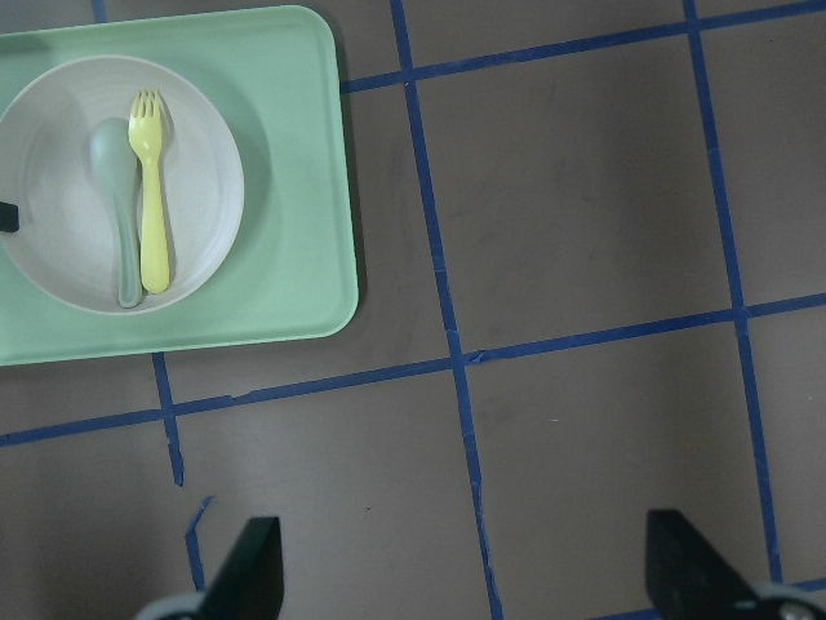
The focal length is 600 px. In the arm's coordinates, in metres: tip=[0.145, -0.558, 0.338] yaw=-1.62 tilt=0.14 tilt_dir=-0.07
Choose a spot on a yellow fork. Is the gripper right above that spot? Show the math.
Yellow fork: pixel (145, 116)
Going straight down, the gripper lands at: (434, 395)
Offset right in the image ≈ -0.226 m
Offset up in the image ≈ 0.228 m
Image right, in the arm's axes = (cos(yaw), sin(yaw)) = (cos(-1.62), sin(-1.62)) = (-0.049, -0.999)
Image up, in the arm's axes = (-sin(yaw), cos(yaw)) = (0.999, -0.049)
Move = offset right · image right + offset up · image up = -0.226 · (-0.049, -0.999) + 0.228 · (0.999, -0.049) = (0.239, 0.215) m
Target = tip + move = (0.145, -0.558) + (0.239, 0.215) = (0.384, -0.343) m
Distance to move = √(0.239² + 0.215²) = 0.321 m
Lined up (within 0.02 m)? 0.321 ≥ 0.02, so no
